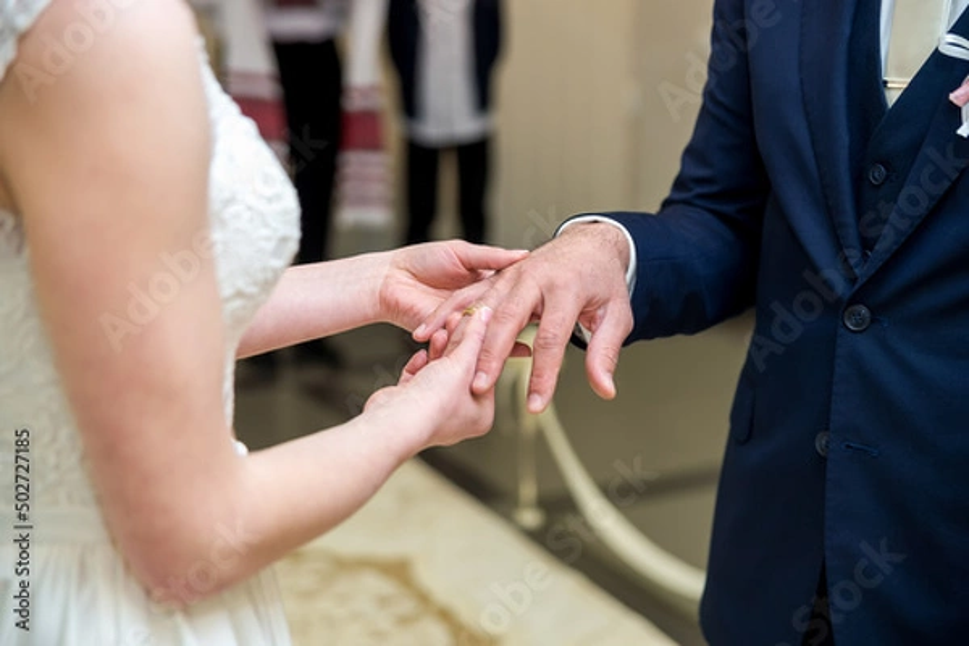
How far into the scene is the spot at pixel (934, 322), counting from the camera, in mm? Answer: I'd estimate 1142 mm.
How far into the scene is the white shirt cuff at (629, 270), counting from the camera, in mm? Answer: I'd estimate 1282 mm.
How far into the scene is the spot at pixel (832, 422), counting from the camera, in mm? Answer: I'd estimate 1186 mm.
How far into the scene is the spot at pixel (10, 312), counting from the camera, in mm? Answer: I'd estimate 926 mm.
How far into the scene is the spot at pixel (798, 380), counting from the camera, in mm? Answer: I'd estimate 1227 mm.
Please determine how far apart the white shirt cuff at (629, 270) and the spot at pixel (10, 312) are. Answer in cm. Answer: Roughly 51.4 cm in a straight line.
